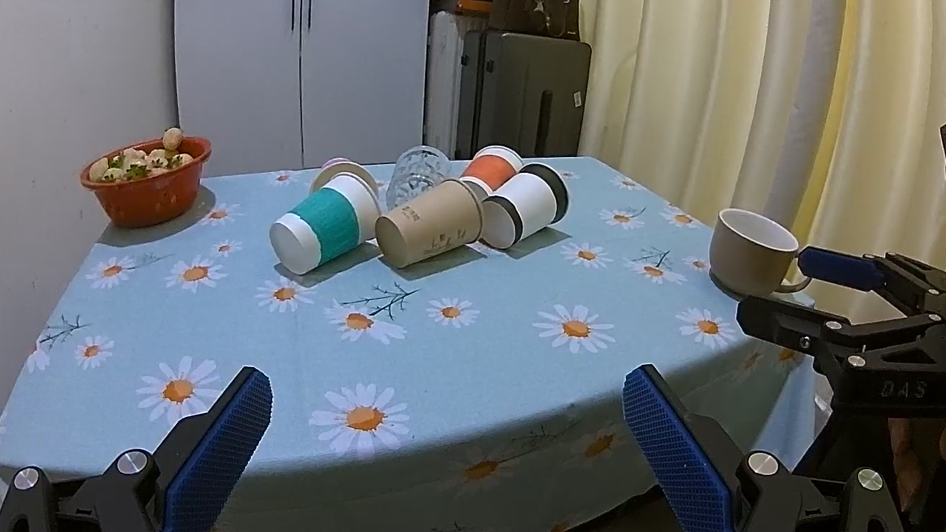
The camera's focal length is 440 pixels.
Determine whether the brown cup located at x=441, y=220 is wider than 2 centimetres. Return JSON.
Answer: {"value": true}
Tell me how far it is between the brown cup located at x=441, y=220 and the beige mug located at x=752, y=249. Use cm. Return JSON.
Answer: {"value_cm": 31.0}
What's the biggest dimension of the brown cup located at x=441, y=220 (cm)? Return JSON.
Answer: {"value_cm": 10.3}
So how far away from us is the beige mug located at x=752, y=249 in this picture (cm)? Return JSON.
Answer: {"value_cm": 36.4}
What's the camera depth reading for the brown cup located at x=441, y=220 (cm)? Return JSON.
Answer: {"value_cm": 40.2}
